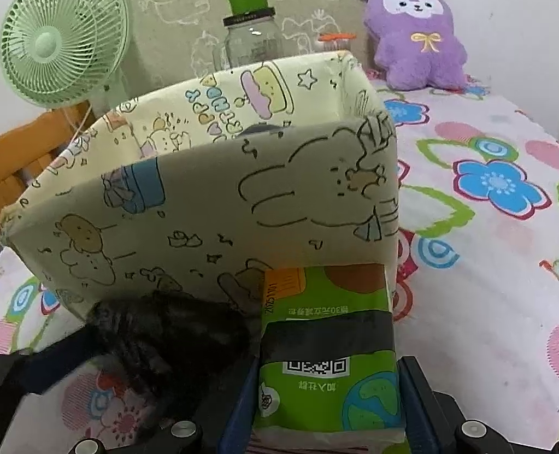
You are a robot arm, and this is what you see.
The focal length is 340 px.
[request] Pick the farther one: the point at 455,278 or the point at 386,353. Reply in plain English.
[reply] Out of the point at 455,278 and the point at 386,353, the one further from the camera is the point at 455,278.
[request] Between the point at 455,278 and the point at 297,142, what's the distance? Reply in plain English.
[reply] In the real scene, the point at 455,278 and the point at 297,142 are separated by 11.8 cm, point to point.
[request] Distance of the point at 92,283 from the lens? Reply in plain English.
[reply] The point at 92,283 lies at roughly 15.2 cm from the camera.
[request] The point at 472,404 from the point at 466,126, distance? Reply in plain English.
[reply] The direct distance between the point at 472,404 and the point at 466,126 works out to 29.2 cm.
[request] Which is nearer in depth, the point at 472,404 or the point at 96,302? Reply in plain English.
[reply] Comparing the point at 472,404 and the point at 96,302, the smaller distance from the camera belongs to the point at 472,404.
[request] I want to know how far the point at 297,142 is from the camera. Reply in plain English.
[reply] Along the camera's viewing axis, the point at 297,142 is 10.5 cm out.
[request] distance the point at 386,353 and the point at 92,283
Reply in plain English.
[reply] The distance of the point at 386,353 from the point at 92,283 is about 14.2 cm.
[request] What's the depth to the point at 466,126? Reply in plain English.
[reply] The point at 466,126 is at a depth of 30.5 cm.
